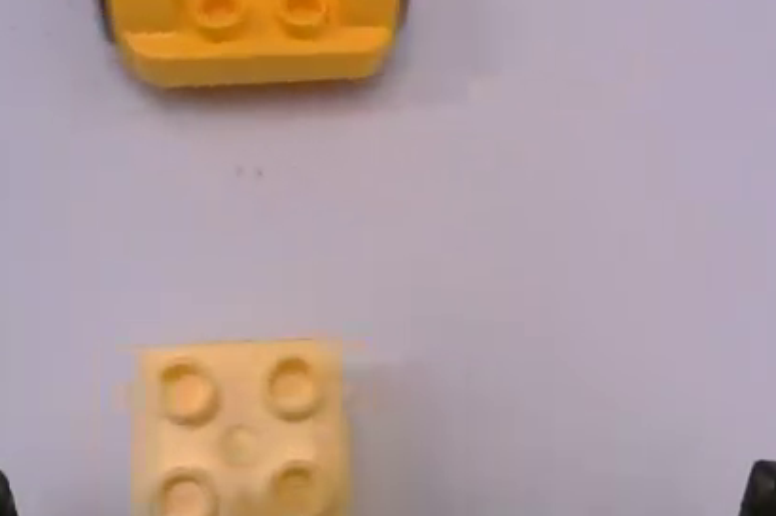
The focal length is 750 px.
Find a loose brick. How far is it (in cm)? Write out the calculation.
Position in the image: (239, 496)
Opposite edges: (134, 505), (349, 499)
Size in the image = √((349 − 134)² + (505 − 499)²) = 215 px
Actual size ≈ 3.1 cm
Distance from the camera = focal length × actual size / size in the image = 750 × 3.1 / 215 = 10.8 cm
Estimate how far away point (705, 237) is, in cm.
15.9
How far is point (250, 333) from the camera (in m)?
0.139
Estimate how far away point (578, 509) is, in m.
0.134
